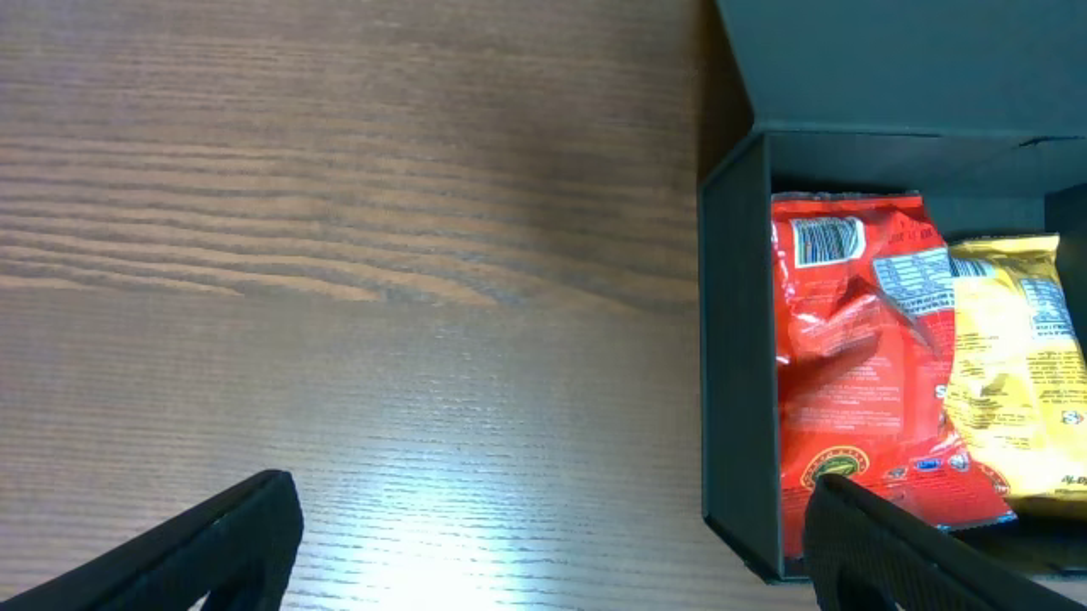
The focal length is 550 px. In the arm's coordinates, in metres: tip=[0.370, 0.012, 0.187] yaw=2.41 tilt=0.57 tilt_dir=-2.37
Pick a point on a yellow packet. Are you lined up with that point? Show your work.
Yellow packet: pixel (1016, 384)
Going straight down, the gripper lands at: (526, 414)
Error right in the picture ≈ 0.226 m
Error up in the picture ≈ 0.020 m
Picture right, in the arm's axes = (cos(yaw), sin(yaw)) = (cos(2.41), sin(2.41)) = (-0.744, 0.668)
Picture up, in the arm's axes = (-sin(yaw), cos(yaw)) = (-0.668, -0.744)
Move = error right × picture right + error up × picture up = 0.226 × (-0.744, 0.668) + 0.020 × (-0.668, -0.744) = (-0.182, 0.136) m
Goal = tip + move = (0.370, 0.012) + (-0.182, 0.136) = (0.188, 0.148) m
Length of the move = √((-0.182)² + 0.136²) = 0.227 m
Lined up (within 0.02 m)? 0.227 ≥ 0.02, so no
